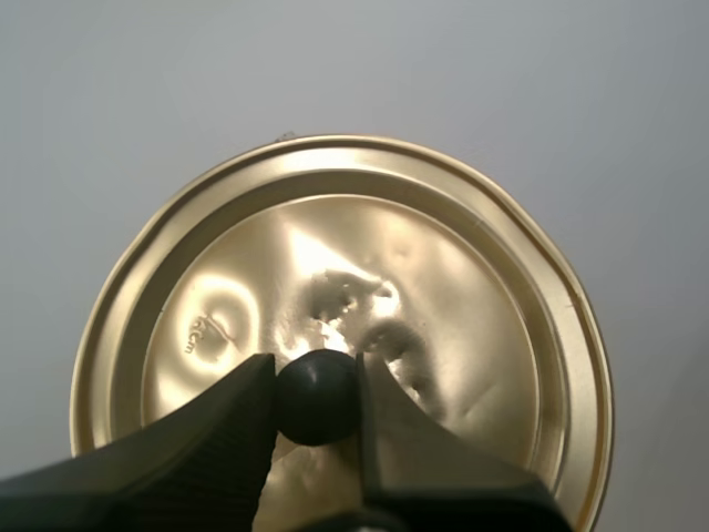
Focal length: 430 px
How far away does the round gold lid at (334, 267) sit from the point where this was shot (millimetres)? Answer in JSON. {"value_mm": 142}
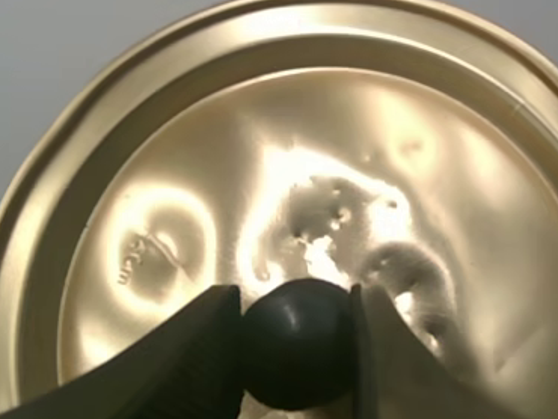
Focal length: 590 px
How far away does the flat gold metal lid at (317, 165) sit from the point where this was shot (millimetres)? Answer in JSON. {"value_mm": 144}
